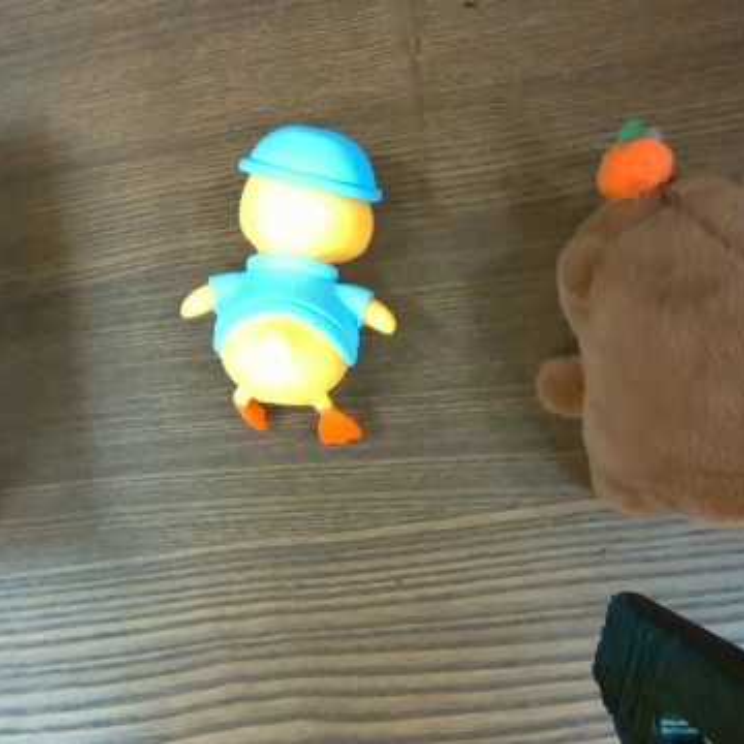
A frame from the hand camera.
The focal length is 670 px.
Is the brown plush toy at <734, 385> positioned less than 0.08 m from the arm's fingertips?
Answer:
no
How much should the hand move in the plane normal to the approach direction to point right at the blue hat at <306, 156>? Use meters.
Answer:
The gripper should go 0.006 m to the right and 0.042 m up.
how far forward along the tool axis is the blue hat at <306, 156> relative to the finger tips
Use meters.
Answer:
About 0.175 m.
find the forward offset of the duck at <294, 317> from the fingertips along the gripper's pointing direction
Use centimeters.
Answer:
14.3 cm ahead.
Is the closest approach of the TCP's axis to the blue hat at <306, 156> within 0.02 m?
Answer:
no
